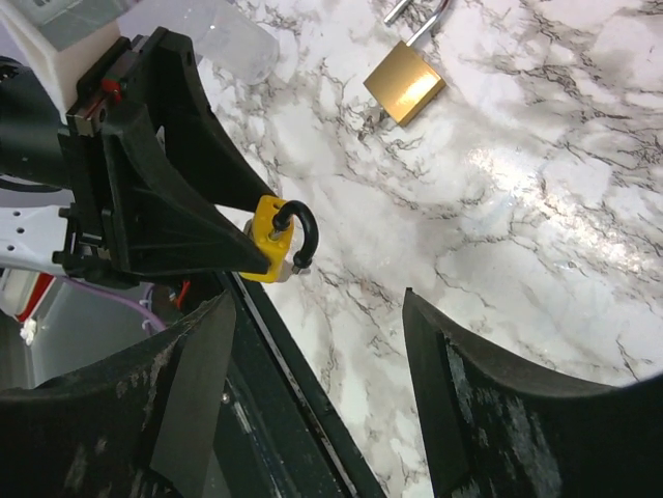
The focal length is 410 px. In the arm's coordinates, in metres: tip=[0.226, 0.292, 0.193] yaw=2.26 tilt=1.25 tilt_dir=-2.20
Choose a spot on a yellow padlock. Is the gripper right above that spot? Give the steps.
Yellow padlock: at (272, 243)
Where the gripper would land: (482, 334)
Offset right in the image: about -0.077 m
Offset up in the image: about 0.052 m
Image right, in the arm's axes = (cos(yaw), sin(yaw)) = (cos(2.26), sin(2.26)) = (-0.636, 0.772)
Image up, in the arm's axes = (-sin(yaw), cos(yaw)) = (-0.772, -0.636)
Move = offset right * image right + offset up * image up = -0.077 * (-0.636, 0.772) + 0.052 * (-0.772, -0.636) = (0.009, -0.093) m
Goal = tip + move = (0.226, 0.292) + (0.009, -0.093) = (0.235, 0.199) m
Length of the move = sqrt(0.009^2 + (-0.093)^2) = 0.093 m
Lined up (within 0.02 m)? 0.093 >= 0.02, so no
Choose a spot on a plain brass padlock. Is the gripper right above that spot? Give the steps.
Plain brass padlock: at (404, 83)
Where the gripper would land: (482, 334)
Offset right in the image: about -0.033 m
Offset up in the image: about 0.212 m
Image right, in the arm's axes = (cos(yaw), sin(yaw)) = (cos(2.26), sin(2.26)) = (-0.636, 0.772)
Image up, in the arm's axes = (-sin(yaw), cos(yaw)) = (-0.772, -0.636)
Move = offset right * image right + offset up * image up = -0.033 * (-0.636, 0.772) + 0.212 * (-0.772, -0.636) = (-0.143, -0.160) m
Goal = tip + move = (0.226, 0.292) + (-0.143, -0.160) = (0.083, 0.132) m
Length of the move = sqrt((-0.143)^2 + (-0.160)^2) = 0.215 m
Lined up (within 0.02 m)? 0.215 >= 0.02, so no
